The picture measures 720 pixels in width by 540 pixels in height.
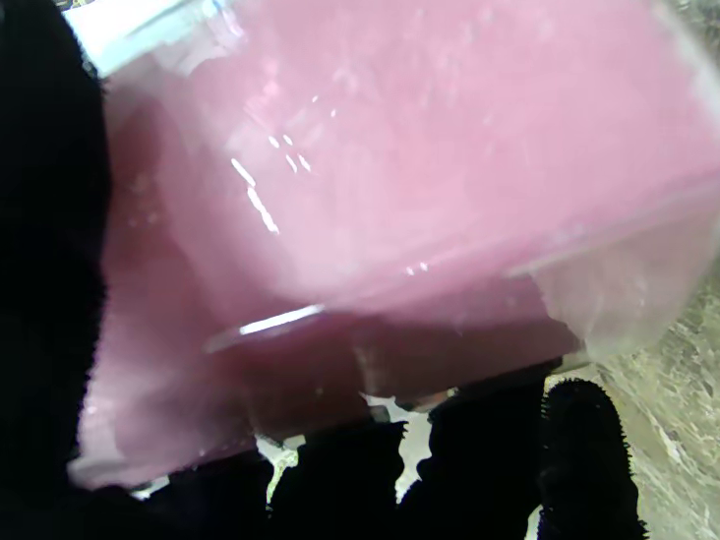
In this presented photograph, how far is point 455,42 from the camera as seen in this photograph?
66 mm

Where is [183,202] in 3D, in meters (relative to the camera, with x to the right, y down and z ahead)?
(-0.023, -0.009, 0.069)

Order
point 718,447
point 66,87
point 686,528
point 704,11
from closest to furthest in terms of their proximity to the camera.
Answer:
point 66,87 → point 704,11 → point 718,447 → point 686,528

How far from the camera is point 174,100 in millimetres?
70

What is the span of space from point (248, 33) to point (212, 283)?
0.03 m

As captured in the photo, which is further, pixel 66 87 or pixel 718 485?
pixel 718 485

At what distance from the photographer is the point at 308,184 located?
0.07 metres

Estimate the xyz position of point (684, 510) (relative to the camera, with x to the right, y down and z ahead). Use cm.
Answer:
(16.2, 12.2, 28.9)

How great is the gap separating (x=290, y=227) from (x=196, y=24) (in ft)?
0.10

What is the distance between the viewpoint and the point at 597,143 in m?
0.06

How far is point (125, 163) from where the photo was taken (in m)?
0.07

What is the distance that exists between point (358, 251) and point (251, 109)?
0.90 inches

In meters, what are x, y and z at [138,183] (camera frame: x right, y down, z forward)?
(-0.030, -0.012, 0.070)

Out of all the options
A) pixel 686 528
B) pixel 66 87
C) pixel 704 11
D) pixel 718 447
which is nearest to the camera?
pixel 66 87

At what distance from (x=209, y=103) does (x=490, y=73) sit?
0.03 m

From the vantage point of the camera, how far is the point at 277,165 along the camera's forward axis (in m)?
0.07

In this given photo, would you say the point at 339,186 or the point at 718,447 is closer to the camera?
the point at 339,186

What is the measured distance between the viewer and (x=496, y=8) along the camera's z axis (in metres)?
0.07

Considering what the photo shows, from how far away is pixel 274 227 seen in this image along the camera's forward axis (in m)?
0.07

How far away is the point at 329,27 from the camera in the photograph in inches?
2.64

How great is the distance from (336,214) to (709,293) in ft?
0.55
